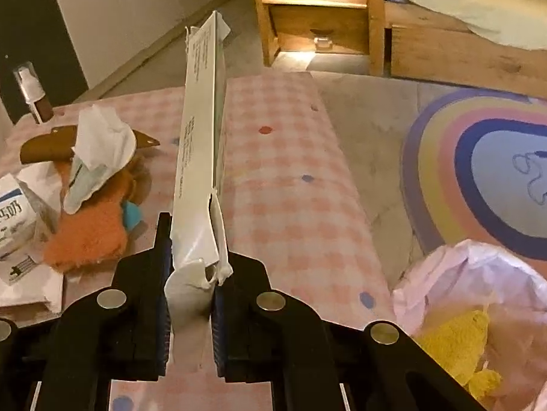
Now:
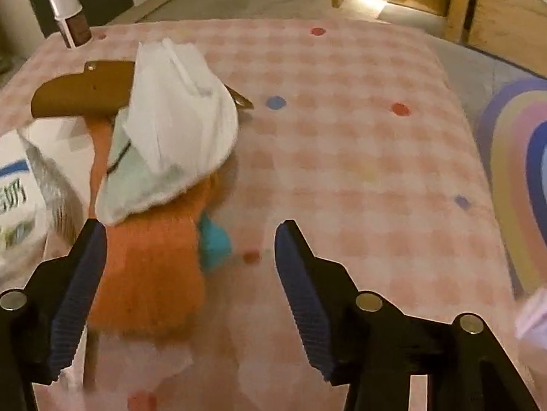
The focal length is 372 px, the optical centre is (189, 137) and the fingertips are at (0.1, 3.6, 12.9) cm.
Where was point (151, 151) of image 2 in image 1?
[88, 159]
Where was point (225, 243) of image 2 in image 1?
[138, 214]
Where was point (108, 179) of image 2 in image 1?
[70, 189]
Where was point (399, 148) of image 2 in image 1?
[261, 154]
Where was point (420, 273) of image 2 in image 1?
[270, 223]
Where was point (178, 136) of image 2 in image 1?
[102, 151]
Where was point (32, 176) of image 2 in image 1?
[24, 197]
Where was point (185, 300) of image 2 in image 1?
[113, 241]
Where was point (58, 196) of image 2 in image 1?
[41, 206]
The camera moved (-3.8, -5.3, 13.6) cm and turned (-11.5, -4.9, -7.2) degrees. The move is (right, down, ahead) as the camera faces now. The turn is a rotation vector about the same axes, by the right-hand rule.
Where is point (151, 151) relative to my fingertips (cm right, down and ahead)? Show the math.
Same point in image 1: (88, 159)
Lens distortion: small
With the camera's turn undone = (88, 159) rotated by (11.5, 4.9, 7.2) degrees = (123, 74)
Disparity in y = 74 - 151 = -77 px
Pixels from centre = 74 - 137 = -63 px
Depth = (focal length × move down - pixels from centre × move ahead) / disparity = (372 × (-5.3) - (-63) × 13.6) / (-77) = (-1971.6 - (-856.8)) / (-77) = -1114.8 / (-77) = 14.5 cm
Right of the camera = (x - centre x) × depth / focal length = (151 - 189) × 14.5 / 372 = -1.5 cm
Down from the camera = (y - centre y) × depth / focal length = (151 - 137) × 14.5 / 372 = 0.5 cm
From the fingertips = (right, down, depth) - fingertips = (-1.5, 0.5, 14.5) - (0.1, 3.6, 12.9) = (-1.6, -3.1, 1.6) cm
If I closed now, would that point be between the fingertips? no
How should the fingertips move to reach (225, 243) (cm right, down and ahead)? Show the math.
Same point in image 1: (138, 214)
Lens distortion: small
With the camera's turn undone = (138, 214) rotated by (11.5, 4.9, 7.2) degrees = (166, 133)
Disparity in y = 133 - 243 = -110 px
Pixels from centre = 133 - 137 = -4 px
Depth = (focal length × move down - pixels from centre × move ahead) / disparity = (372 × (-5.3) - (-4) × 13.6) / (-110) = (-1971.6 - (-54.4)) / (-110) = -1917.2 / (-110) = 17.4 cm
Right of the camera = (x - centre x) × depth / focal length = (225 - 189) × 17.4 / 372 = 1.7 cm
Down from the camera = (y - centre y) × depth / focal length = (243 - 137) × 17.4 / 372 = 5.0 cm
From the fingertips = (right, down, depth) - fingertips = (1.7, 5.0, 17.4) - (0.1, 3.6, 12.9) = (1.6, 1.4, 4.5) cm
If I closed now, would that point be between the fingertips? no
